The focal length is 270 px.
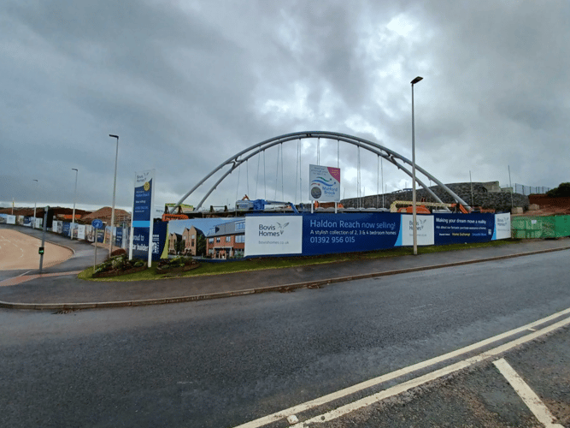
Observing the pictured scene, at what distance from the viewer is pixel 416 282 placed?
9171 millimetres

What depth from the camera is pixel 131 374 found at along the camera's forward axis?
3959 mm

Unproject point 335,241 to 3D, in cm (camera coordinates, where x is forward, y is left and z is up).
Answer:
(1481, -279, -155)

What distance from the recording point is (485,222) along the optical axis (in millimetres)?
20194

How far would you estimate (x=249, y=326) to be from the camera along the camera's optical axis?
225 inches

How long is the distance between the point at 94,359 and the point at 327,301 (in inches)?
201

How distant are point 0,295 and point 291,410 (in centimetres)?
1248

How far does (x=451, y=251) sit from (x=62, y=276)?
21.3 m

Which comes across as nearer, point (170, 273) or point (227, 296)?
point (227, 296)

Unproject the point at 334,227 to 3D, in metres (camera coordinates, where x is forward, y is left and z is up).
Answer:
(14.75, -2.73, -0.75)

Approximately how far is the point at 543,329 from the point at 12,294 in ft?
51.0

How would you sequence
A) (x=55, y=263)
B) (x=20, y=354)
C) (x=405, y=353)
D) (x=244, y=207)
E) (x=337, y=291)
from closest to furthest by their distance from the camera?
(x=405, y=353), (x=20, y=354), (x=337, y=291), (x=55, y=263), (x=244, y=207)

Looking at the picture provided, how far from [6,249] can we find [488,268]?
43691 millimetres

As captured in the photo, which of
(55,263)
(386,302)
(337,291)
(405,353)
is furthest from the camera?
(55,263)

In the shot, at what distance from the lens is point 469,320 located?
527 cm

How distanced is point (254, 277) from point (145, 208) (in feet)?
26.8

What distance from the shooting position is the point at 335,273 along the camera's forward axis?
36.2 ft

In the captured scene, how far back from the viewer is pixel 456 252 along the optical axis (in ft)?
51.5

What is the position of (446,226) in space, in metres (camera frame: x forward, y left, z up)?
(18.49, -11.25, -0.90)

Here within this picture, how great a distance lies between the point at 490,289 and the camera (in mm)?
7515

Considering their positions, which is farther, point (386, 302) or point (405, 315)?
point (386, 302)

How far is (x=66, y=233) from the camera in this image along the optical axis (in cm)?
4570

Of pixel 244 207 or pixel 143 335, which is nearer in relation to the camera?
pixel 143 335
